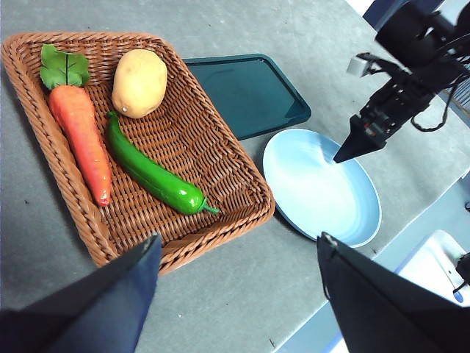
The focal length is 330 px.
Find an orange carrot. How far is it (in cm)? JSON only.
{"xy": [70, 104], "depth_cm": 34.5}
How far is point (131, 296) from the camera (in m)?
0.100
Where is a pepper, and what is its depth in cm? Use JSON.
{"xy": [181, 195], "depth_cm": 34.5}
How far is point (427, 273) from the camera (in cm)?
49.7
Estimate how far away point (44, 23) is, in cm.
45.3
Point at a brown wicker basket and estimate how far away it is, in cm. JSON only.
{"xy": [185, 135], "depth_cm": 42.4}
